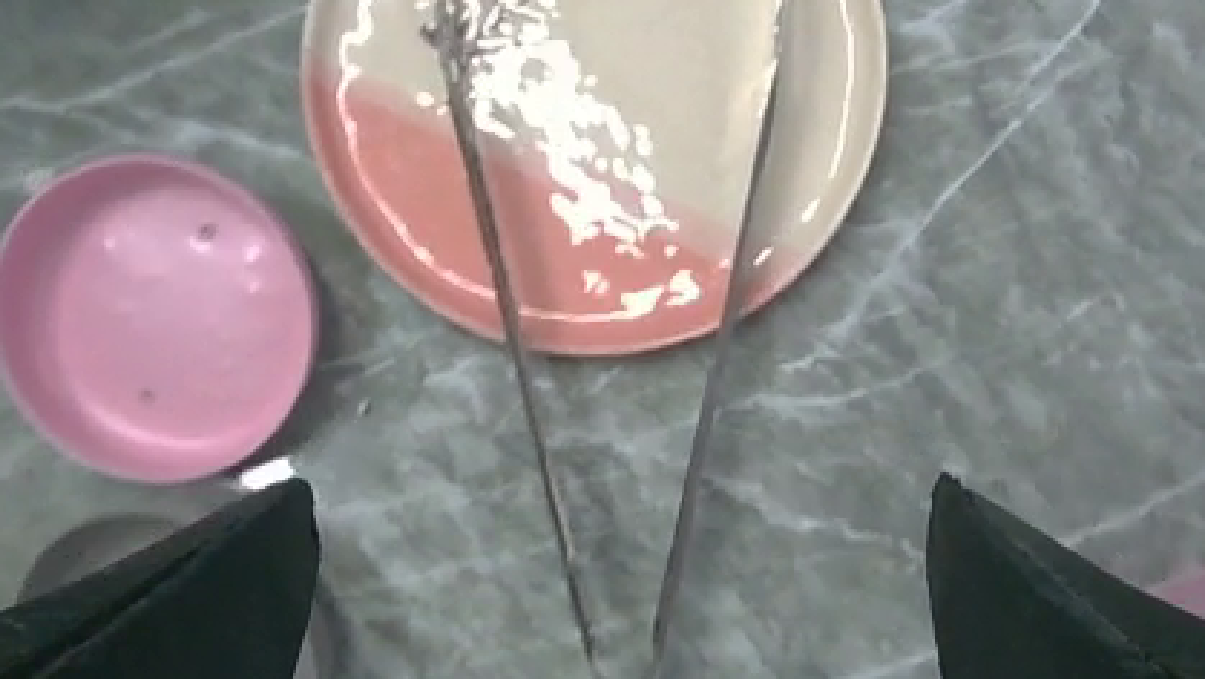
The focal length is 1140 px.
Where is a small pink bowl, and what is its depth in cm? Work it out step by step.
Pixel: (150, 294)
Endpoints: (153, 156), (153, 481)
Apparent size = 481 - 156 = 325 px
Physical size ≈ 11.2 cm
Distance from the camera = focal length · physical size / apparent size = 1140 · 11.2 / 325 = 39.3 cm
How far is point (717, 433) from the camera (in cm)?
41.3
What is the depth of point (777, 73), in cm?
41.1
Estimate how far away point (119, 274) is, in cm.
40.4
